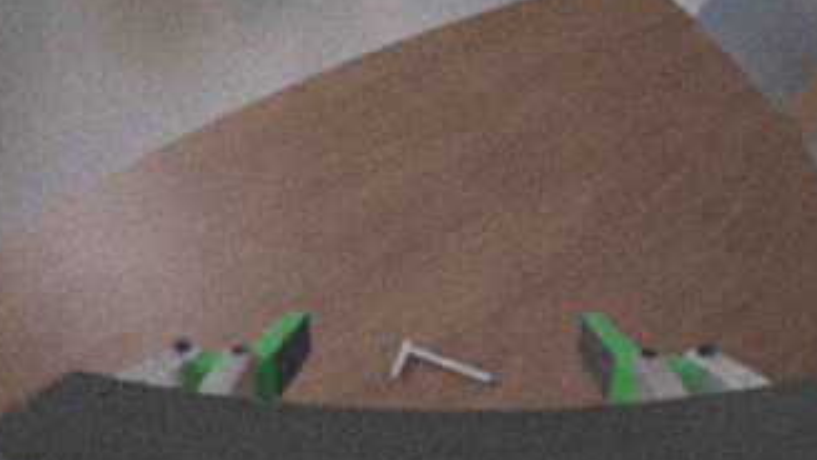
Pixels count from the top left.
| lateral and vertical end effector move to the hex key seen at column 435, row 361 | left: 0.5 centimeters; down: 6.8 centimeters |
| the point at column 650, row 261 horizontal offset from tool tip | right: 15.2 centimeters |
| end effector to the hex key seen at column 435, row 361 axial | 13.5 centimeters |
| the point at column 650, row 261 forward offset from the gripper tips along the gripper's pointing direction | 20.2 centimeters |
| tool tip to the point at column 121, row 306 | 24.4 centimeters |
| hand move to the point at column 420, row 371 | left: 1.4 centimeters; down: 7.6 centimeters; forward: 13.7 centimeters |
